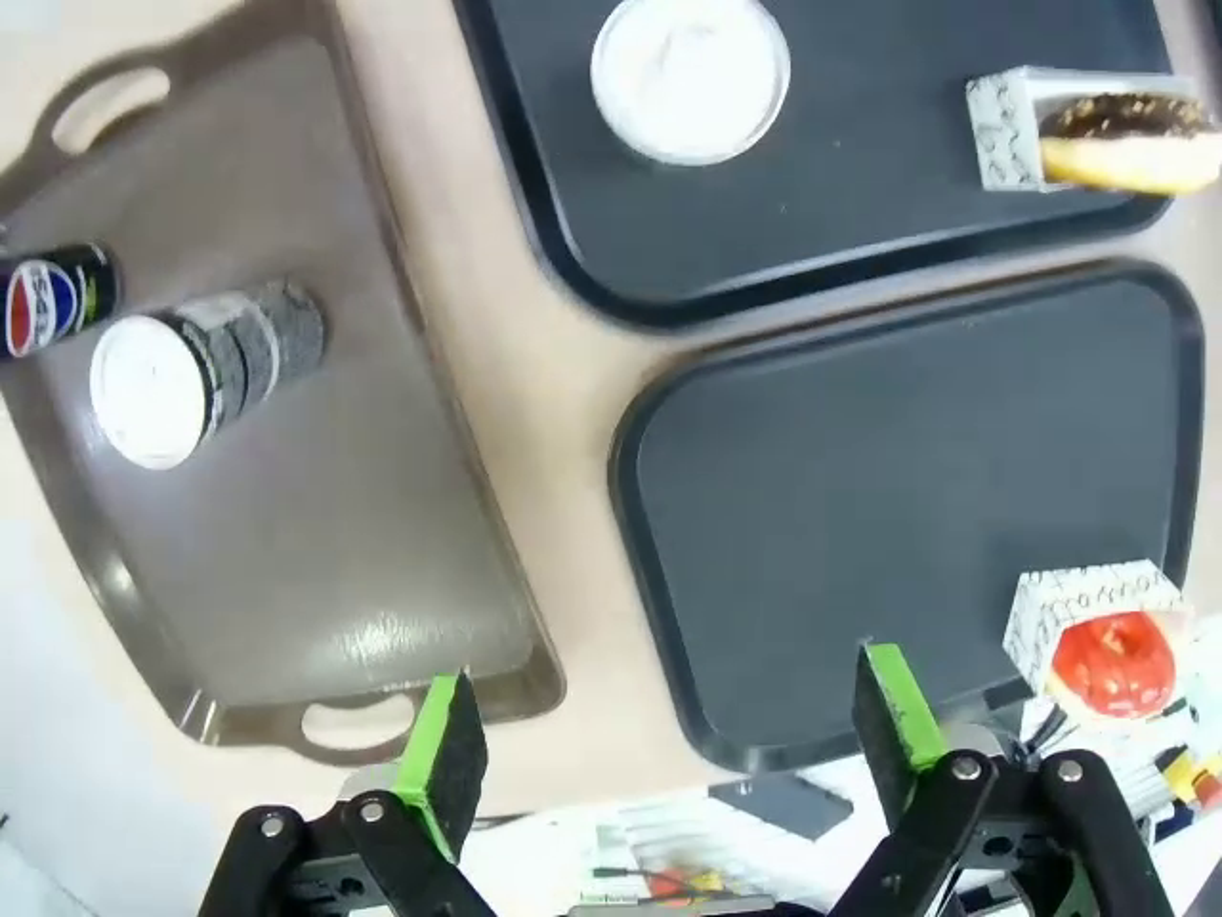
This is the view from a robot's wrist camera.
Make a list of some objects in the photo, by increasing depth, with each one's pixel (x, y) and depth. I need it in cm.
- white-lidded paper cup: [690, 83], 16.0 cm
- white-lidded paper cup: [163, 384], 19.3 cm
- white patterned paper box: [1007, 111], 22.5 cm
- pepsi can: [50, 297], 23.8 cm
- black tray: [867, 167], 26.7 cm
- white patterned paper box: [1045, 604], 31.9 cm
- black tray: [783, 505], 33.2 cm
- brown metal tray: [340, 543], 34.7 cm

